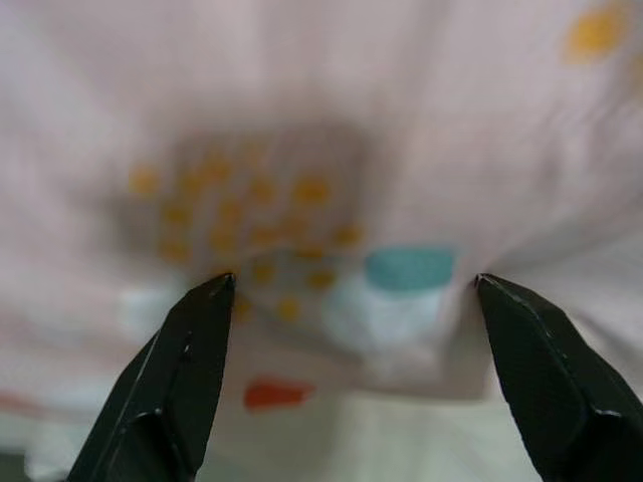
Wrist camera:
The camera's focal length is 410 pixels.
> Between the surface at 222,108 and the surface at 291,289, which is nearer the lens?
The surface at 222,108
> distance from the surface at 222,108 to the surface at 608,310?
10.4 cm
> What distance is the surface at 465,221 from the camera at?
9.8 cm
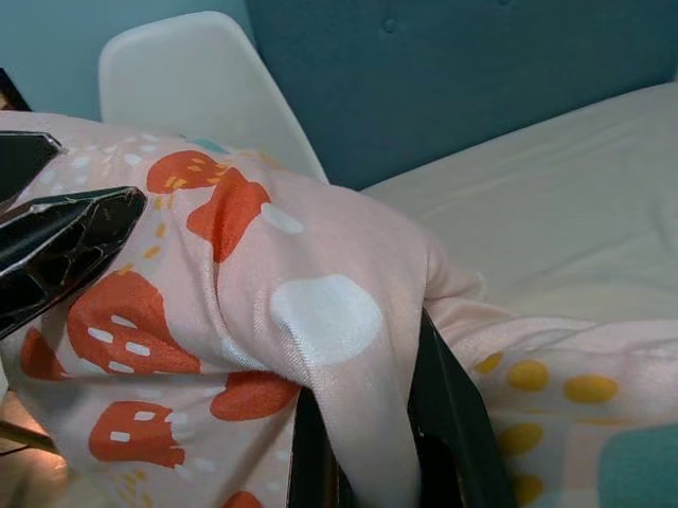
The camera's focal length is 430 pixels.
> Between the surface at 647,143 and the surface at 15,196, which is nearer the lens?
The surface at 15,196
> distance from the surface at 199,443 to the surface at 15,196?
11.0 cm
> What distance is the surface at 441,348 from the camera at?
7.4 cm
